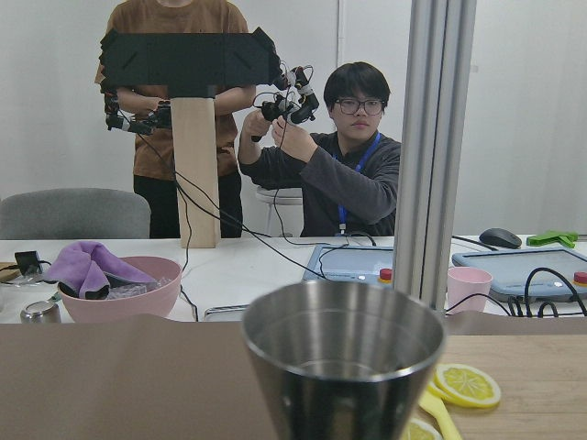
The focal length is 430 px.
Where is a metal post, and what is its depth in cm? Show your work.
Position in the image: (441, 27)
Endpoints: (401, 150), (459, 154)
Span in pixels = √((459 - 401)² + (154 - 150)²) = 58 px
Real span ≈ 6.3 cm
Depth = focal length × real span / span in pixels = 430 × 6.3 / 58 = 46.7 cm
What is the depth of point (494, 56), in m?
2.27
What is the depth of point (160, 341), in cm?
50.9
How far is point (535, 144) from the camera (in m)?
2.40
